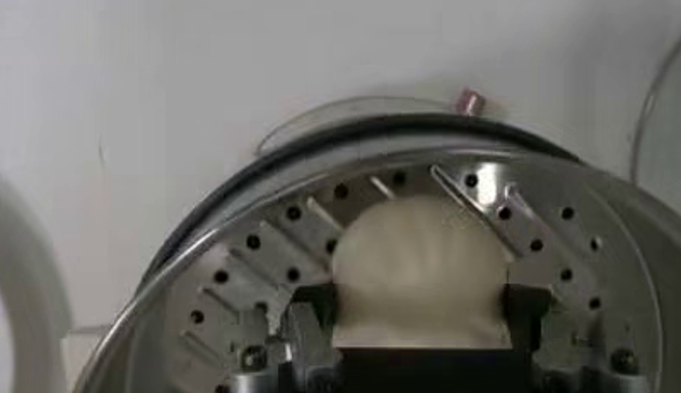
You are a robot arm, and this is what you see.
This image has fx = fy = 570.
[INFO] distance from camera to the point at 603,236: 27.9 centimeters
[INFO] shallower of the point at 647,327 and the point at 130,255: The point at 647,327
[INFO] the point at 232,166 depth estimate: 41.0 centimeters
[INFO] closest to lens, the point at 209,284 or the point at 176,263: The point at 176,263
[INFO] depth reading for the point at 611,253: 28.2 centimeters
